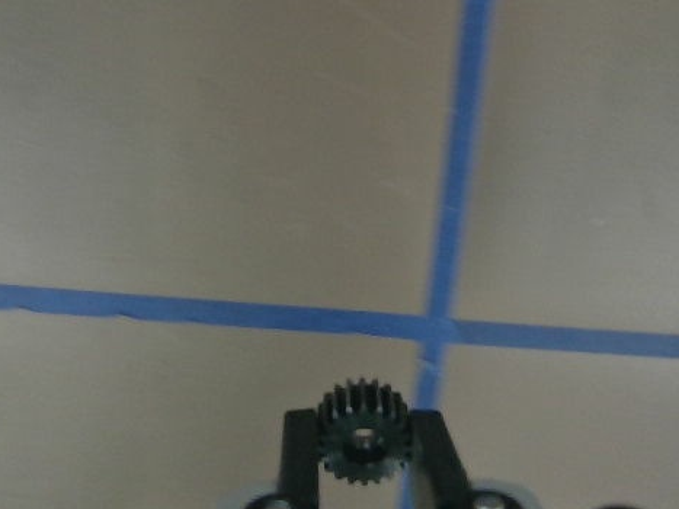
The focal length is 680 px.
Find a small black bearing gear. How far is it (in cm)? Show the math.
Pixel: (362, 416)
Opposite edges: (361, 380), (367, 483)
Apparent size = √((367 − 361)² + (483 − 380)²) = 103 px
Actual size ≈ 2.2 cm
Distance from the camera = focal length × actual size / apparent size = 680 × 2.2 / 103 = 14.5 cm
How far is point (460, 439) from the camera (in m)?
0.270
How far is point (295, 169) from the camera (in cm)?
23.5
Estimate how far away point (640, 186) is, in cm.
24.3
